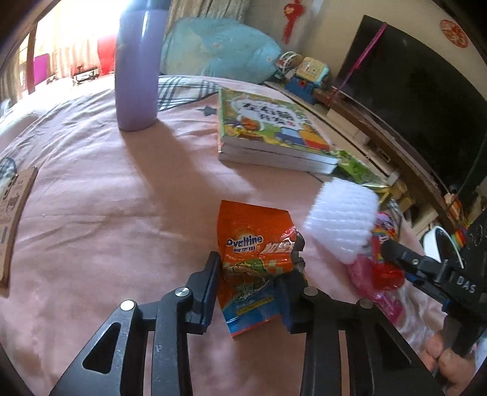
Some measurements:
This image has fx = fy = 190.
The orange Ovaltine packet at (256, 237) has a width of 4 cm.
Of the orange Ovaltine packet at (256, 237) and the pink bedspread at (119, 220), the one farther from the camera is the pink bedspread.
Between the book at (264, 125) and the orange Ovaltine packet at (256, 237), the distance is 17 cm.
